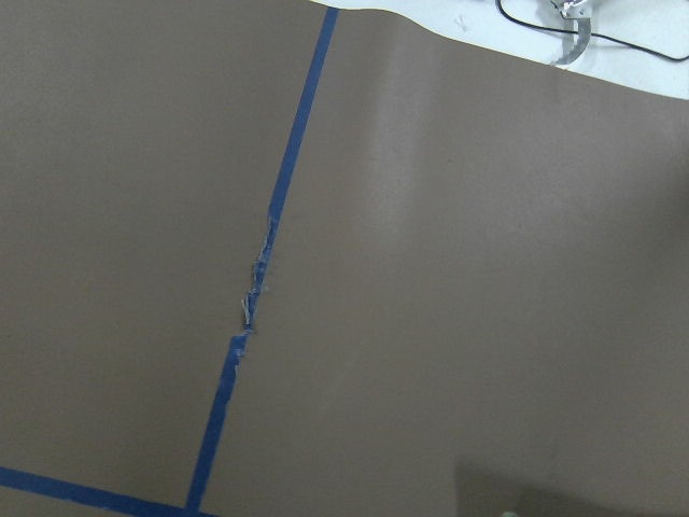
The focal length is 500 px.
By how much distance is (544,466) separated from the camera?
33.4cm

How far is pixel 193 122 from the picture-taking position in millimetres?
381

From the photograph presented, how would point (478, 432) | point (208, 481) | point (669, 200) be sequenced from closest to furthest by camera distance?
point (208, 481)
point (478, 432)
point (669, 200)

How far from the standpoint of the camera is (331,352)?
34.2 cm

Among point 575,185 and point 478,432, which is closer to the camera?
point 478,432

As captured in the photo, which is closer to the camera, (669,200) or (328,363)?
(328,363)

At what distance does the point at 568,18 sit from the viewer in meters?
0.576

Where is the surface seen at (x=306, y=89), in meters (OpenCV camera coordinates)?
(-0.031, -0.137, 0.400)

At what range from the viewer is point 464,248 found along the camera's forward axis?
0.375 meters

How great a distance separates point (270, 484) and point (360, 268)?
6.05 inches

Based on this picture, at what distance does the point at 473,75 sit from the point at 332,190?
16.3cm

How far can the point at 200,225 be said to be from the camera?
358 mm

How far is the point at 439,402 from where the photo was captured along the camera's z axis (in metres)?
0.340

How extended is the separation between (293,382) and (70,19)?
335 mm

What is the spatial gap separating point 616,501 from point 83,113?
46.5cm

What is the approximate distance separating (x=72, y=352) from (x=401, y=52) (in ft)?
1.111

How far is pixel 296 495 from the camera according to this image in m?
0.314

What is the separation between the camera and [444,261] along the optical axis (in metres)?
0.370

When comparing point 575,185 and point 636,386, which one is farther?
point 575,185

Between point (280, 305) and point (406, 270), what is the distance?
94mm

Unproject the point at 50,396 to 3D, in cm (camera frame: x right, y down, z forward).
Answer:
(-18.6, 8.5, 31.5)

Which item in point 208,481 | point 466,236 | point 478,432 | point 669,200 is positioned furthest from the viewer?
point 669,200

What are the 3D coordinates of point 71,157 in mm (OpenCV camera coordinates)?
(-198, -75, 363)
